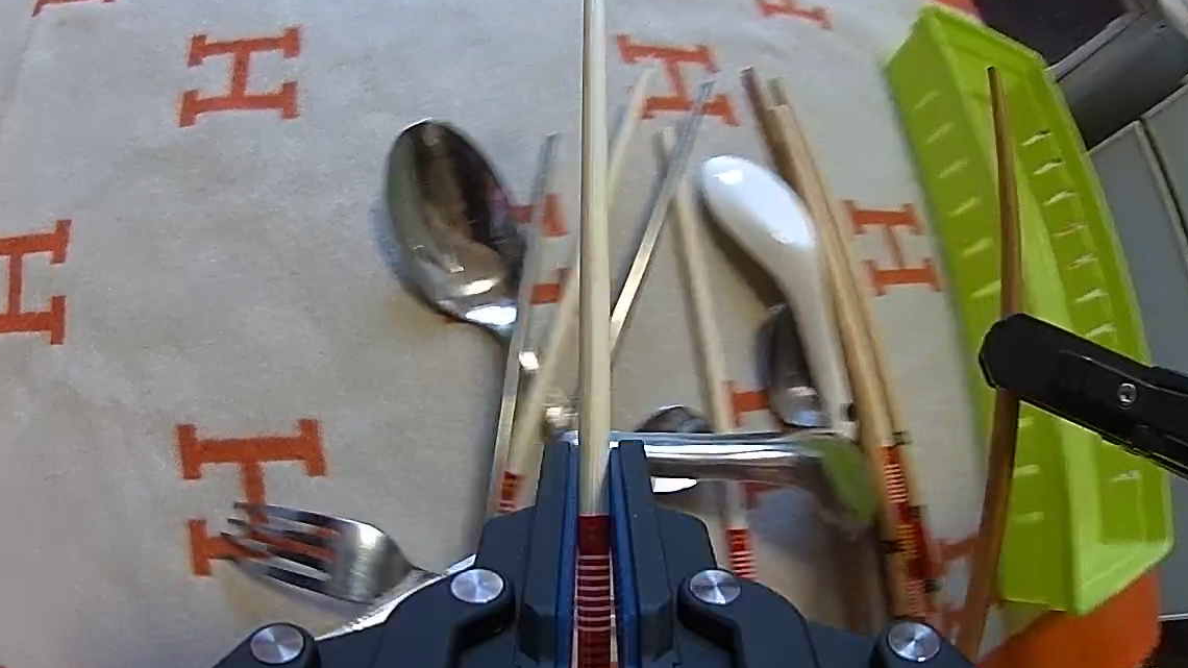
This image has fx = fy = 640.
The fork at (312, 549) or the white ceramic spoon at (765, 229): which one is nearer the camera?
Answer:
fork
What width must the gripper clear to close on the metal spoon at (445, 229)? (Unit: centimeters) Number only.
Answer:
3.9
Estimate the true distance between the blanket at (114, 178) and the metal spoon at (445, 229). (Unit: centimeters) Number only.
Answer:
12.6
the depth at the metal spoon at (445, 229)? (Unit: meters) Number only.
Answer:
0.192
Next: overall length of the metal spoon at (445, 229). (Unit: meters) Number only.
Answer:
0.067
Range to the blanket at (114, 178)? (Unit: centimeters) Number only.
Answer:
18.1
